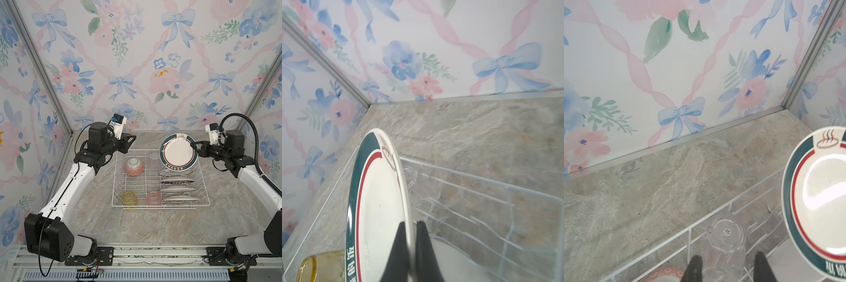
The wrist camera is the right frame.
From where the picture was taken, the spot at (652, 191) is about 47 cm away.
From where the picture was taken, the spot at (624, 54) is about 40 cm away.
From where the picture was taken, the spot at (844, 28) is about 63 cm away.
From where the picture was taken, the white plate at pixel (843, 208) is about 26 cm away.
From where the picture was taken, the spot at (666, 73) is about 47 cm away.
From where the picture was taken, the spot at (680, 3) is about 40 cm away.
